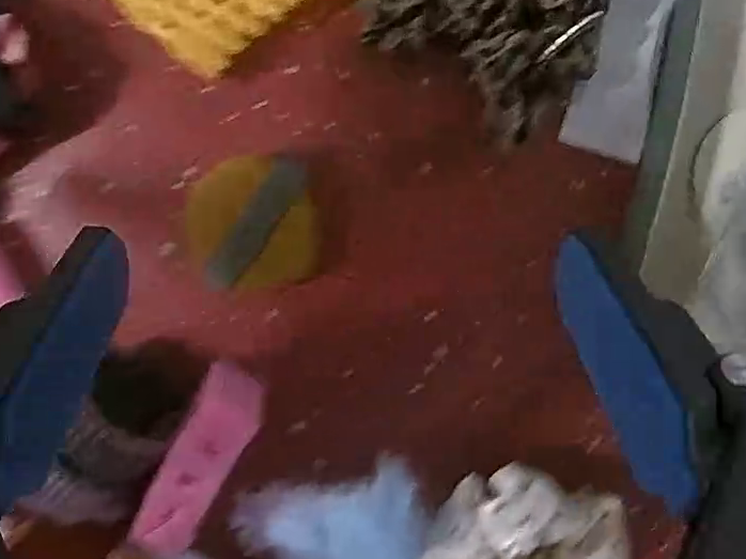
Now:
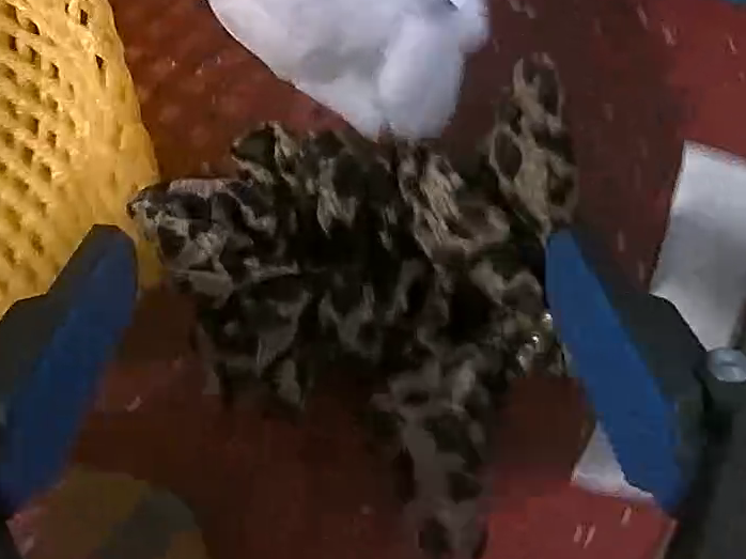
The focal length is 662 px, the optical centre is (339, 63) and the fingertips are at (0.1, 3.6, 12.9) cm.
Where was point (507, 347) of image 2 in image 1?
[547, 38]
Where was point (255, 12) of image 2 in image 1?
out of view
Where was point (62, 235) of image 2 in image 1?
out of view
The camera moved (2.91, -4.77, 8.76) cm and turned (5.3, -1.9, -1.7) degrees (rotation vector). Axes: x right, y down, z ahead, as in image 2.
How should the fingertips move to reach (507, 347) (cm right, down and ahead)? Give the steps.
Match in image 1: (547, 38)
Lens distortion: too large to triangulate
Depth by eye ≈ 11.2 cm
Right of the camera ≈ 3.1 cm
Down from the camera ≈ 5.3 cm
Offset = (right, down, depth) - fingertips = (3.1, 5.3, 11.2) - (0.1, 3.6, 12.9) = (3.0, 1.7, -1.7) cm
Would closing now pinch that exact spot? maybe
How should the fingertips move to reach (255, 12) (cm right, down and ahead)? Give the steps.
Match in image 1: out of view, so can't triangulate
Depth by eye ≈ 11.7 cm
Right of the camera = (x - centre x) · depth / focal length = (255 - 339) · 11.7 / 662 = -1.5 cm
Down from the camera = (y - centre y) · depth / focal length = (12 - 63) · 11.7 / 662 = -0.9 cm
Offset = (right, down, depth) - fingertips = (-1.5, -0.9, 11.7) - (0.1, 3.6, 12.9) = (-1.6, -4.5, -1.2) cm
Would closing now pinch that exact spot? no
